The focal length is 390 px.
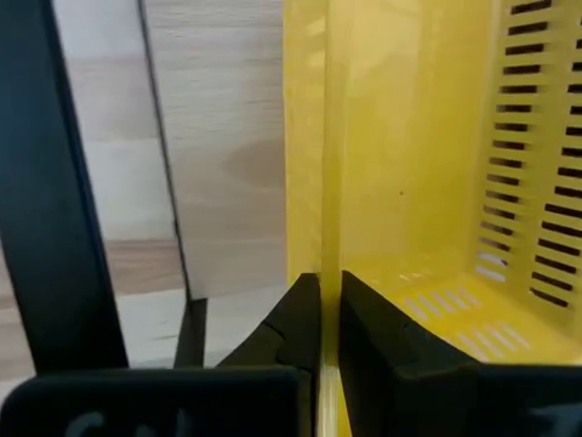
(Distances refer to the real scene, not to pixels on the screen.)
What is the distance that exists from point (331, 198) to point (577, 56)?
4.57 inches

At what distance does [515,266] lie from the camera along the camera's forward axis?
162 millimetres

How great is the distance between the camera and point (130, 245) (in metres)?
0.214

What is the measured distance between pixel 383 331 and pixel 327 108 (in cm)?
4.6

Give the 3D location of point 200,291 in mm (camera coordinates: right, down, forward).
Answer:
(-43, 35, 187)

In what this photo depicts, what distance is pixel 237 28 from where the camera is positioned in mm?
164

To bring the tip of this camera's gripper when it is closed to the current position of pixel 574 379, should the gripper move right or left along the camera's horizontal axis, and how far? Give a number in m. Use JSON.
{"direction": "right", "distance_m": 0.017}

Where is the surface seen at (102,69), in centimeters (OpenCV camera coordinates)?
(-9.3, -7.3, 19.2)

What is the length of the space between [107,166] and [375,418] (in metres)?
0.186

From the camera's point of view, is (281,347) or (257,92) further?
(257,92)

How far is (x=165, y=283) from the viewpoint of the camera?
22.2 centimetres

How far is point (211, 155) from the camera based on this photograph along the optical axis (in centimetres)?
17.4

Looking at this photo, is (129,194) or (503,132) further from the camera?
(129,194)

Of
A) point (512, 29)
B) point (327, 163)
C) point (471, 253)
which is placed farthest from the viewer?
point (471, 253)

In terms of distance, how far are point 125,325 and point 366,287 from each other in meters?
0.178

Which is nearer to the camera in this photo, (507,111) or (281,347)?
(281,347)

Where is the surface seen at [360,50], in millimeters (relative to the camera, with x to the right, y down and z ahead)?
(27, -65, 153)

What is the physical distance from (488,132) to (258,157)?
101 millimetres

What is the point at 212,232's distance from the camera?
182 mm

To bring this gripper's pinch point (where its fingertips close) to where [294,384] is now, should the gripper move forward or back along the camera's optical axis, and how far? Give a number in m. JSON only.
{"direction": "back", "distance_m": 0.075}

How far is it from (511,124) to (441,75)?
3.6cm

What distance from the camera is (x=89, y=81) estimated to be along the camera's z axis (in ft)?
0.632

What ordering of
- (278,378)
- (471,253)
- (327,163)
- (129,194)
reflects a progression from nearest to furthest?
1. (278,378)
2. (327,163)
3. (471,253)
4. (129,194)

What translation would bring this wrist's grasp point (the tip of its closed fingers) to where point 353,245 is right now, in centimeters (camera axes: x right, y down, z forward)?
(1.9, -0.8, 6.4)

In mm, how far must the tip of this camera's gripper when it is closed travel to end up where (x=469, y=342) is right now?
77

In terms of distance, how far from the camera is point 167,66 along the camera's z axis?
163 millimetres

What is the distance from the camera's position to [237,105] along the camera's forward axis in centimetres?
17.1
